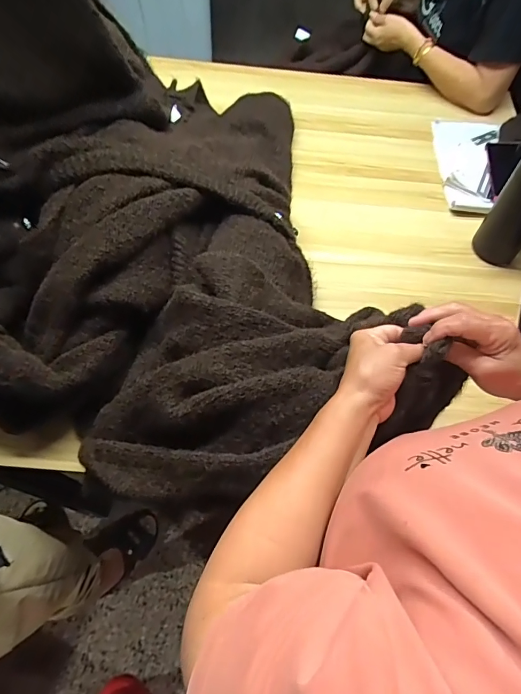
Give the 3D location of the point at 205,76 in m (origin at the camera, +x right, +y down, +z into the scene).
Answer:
(-0.124, -0.632, 0.982)

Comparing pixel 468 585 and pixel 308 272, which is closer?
pixel 468 585

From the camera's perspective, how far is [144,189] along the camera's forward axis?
553mm

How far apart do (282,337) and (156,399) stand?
15.7cm

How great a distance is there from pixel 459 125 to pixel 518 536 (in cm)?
102.6

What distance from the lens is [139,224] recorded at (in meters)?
0.52

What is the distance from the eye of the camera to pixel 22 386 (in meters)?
0.51

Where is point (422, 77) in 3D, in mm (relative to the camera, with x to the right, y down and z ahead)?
(421, -693, 1042)

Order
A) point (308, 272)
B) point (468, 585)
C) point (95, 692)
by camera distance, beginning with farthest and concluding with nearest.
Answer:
point (95, 692) → point (308, 272) → point (468, 585)

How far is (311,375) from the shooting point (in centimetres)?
46.4

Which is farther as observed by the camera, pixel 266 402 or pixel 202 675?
pixel 266 402

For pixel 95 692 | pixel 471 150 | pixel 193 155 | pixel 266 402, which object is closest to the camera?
pixel 266 402

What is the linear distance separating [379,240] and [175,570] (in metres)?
0.98

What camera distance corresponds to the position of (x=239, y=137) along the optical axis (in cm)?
76.8

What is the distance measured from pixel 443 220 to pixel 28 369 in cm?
74.5

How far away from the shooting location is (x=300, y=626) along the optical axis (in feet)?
0.60

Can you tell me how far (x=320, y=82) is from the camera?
1.01 m

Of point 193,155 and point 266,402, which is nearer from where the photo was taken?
point 266,402

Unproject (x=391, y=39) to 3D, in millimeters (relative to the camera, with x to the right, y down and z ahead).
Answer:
(320, -743, 984)

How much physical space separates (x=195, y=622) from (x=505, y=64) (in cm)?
119.5

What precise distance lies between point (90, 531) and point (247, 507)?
1.02 meters

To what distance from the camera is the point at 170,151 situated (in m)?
0.60

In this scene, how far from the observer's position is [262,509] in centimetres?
30.8
